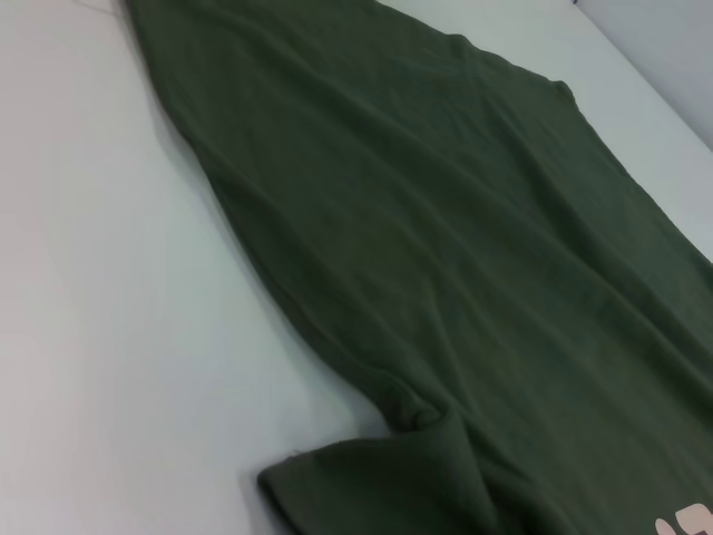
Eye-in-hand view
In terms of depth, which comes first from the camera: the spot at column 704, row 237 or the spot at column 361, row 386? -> spot at column 361, row 386
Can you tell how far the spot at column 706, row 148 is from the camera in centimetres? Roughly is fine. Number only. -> 100
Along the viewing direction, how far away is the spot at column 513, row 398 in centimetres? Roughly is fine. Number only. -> 32
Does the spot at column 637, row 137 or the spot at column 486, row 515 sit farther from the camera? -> spot at column 637, row 137
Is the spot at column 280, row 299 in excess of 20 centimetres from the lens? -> yes
